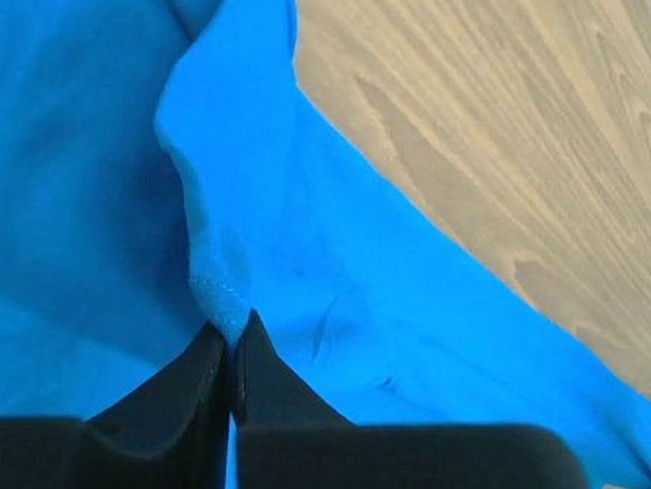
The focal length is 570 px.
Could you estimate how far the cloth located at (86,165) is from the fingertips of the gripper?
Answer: about 12 centimeters
